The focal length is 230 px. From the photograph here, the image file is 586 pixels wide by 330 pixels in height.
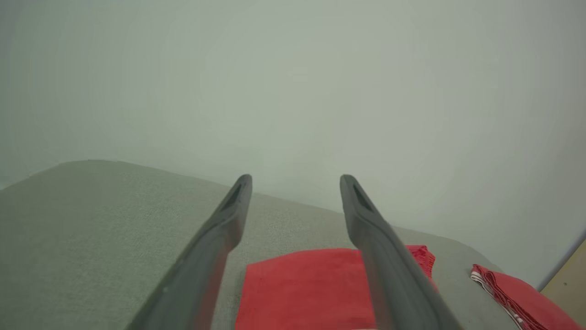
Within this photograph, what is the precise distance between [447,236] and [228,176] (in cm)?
82.6

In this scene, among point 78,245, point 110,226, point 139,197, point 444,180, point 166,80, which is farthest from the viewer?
point 444,180

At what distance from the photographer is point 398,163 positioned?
0.70 meters

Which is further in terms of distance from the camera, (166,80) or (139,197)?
(166,80)

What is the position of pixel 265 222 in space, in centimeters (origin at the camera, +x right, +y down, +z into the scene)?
(-4.6, 11.0, 38.1)

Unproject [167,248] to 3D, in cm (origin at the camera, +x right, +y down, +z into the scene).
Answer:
(-15.1, 11.0, 26.7)

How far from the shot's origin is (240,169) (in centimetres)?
63.6

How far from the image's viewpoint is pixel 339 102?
0.61 metres

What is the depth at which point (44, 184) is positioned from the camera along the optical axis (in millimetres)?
306

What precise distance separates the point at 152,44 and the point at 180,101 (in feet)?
0.46

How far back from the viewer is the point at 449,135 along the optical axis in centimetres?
68.6

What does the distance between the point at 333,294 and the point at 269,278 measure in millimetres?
75

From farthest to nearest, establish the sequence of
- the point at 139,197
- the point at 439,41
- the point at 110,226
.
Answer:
the point at 439,41
the point at 139,197
the point at 110,226

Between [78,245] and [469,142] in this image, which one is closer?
[78,245]

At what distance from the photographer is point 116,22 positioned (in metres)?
0.49

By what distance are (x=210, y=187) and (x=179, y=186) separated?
0.06 m

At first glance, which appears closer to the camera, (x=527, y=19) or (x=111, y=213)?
(x=111, y=213)

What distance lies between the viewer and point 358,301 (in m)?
0.25

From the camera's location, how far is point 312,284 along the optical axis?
0.25 meters

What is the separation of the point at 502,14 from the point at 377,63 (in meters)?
0.40

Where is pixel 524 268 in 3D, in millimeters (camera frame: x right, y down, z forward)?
(1040, 496, 934)

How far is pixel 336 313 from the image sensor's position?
0.23m

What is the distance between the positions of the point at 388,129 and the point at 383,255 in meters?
0.65
